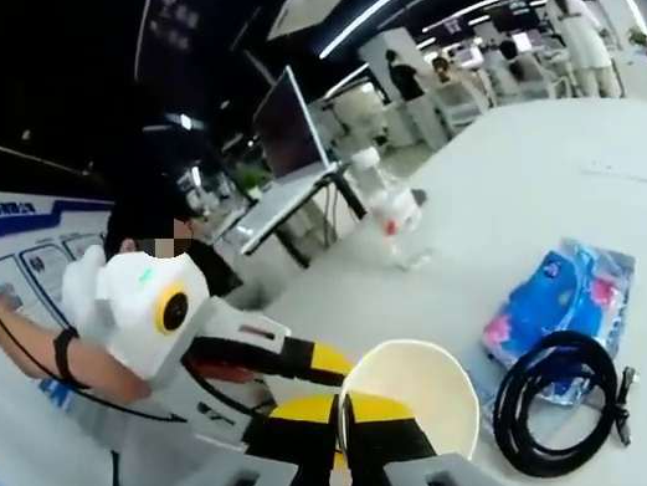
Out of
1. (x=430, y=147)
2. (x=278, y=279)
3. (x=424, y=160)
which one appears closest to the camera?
(x=278, y=279)

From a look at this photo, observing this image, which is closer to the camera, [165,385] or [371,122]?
[165,385]

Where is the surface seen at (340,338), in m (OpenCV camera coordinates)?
(0.023, 0.128, 0.335)

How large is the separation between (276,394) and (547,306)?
0.34m

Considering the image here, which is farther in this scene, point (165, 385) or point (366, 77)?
point (366, 77)

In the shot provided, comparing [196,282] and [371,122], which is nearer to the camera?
[196,282]

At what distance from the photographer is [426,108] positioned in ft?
9.56

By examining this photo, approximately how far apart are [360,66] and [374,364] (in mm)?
5102

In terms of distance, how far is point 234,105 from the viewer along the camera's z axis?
3.58 meters

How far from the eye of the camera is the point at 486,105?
6.846 feet

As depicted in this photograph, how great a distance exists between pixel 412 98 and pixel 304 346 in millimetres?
3593

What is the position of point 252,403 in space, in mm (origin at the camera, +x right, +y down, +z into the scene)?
(-106, 230, 322)

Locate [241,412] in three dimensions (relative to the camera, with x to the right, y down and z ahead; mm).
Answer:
(-50, 99, 127)

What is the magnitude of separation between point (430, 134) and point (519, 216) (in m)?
3.39

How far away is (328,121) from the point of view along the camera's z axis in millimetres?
4843

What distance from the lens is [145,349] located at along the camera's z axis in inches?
4.09

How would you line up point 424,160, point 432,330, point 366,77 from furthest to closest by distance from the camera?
1. point 366,77
2. point 424,160
3. point 432,330

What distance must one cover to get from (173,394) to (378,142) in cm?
467.5

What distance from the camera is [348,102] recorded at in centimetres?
448.9

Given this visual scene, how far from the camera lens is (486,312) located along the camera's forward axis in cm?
23.0

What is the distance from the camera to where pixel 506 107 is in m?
0.76

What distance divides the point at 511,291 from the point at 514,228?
11.8 cm

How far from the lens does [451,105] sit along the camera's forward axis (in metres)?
2.31
